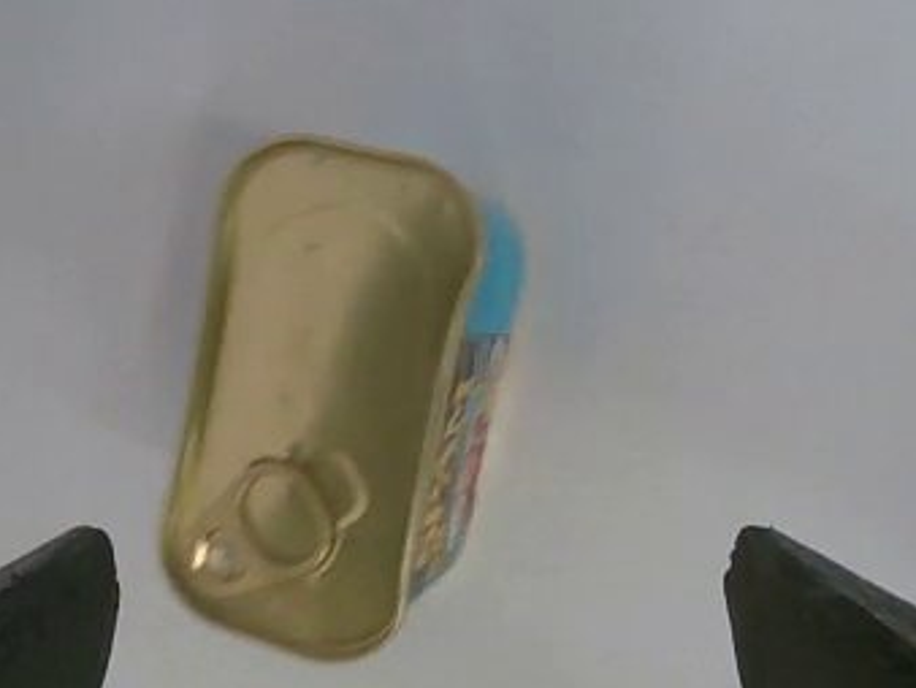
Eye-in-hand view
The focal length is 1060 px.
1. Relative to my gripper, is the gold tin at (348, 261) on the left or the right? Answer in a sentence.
The lateral correction needed for the gold tin at (348, 261) is to the left.
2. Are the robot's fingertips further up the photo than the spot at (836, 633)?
Yes.
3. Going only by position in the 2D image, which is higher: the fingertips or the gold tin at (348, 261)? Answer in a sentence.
In the 2D image, the gold tin at (348, 261) appears higher than the fingertips.
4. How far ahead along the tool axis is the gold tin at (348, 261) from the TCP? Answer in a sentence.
The forward offset of the gold tin at (348, 261) from the gripper's fingertips along the gripper's axis is 75 millimeters.
